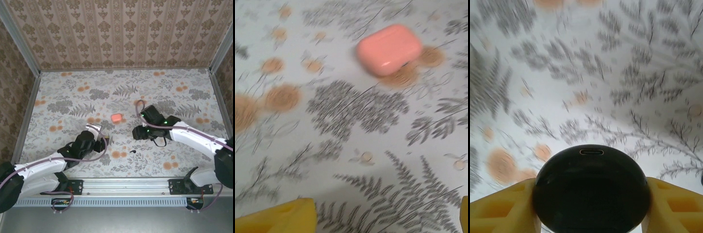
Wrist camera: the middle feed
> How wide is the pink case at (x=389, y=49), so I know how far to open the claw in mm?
59 mm.
